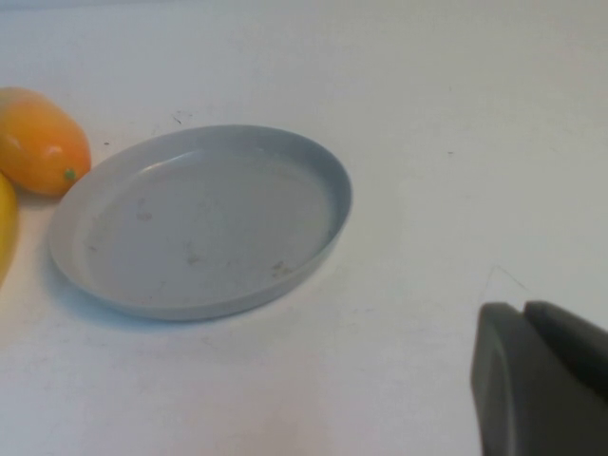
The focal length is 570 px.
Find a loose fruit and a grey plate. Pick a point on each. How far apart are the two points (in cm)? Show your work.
Loose fruit: at (38, 143), depth ≈ 40.1 cm
Grey plate: at (313, 181), depth ≈ 41.2 cm
Gap in the image plane ≈ 19.2 cm
Depth gap = 41.2 − 40.1 = 1.1 cm
Distance = √(gap in the image plane² + depth gap²) = √(19.2² + 1.1²) = 19.2 cm
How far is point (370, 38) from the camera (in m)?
0.601
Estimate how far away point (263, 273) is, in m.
0.348
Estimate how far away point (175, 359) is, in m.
0.308
